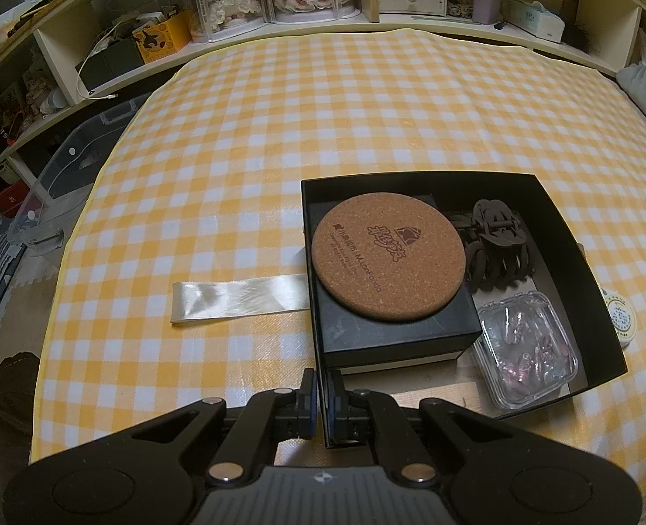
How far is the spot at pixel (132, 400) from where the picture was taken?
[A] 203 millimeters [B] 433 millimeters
[A] 203 millimeters
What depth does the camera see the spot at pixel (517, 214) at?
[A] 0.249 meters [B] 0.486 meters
[A] 0.249 meters
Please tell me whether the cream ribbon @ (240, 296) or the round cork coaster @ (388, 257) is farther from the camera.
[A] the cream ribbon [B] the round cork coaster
[A] the cream ribbon
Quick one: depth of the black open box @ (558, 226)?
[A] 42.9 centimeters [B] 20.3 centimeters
[B] 20.3 centimeters
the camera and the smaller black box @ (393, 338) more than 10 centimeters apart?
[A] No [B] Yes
[B] Yes
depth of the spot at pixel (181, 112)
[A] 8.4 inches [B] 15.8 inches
[B] 15.8 inches
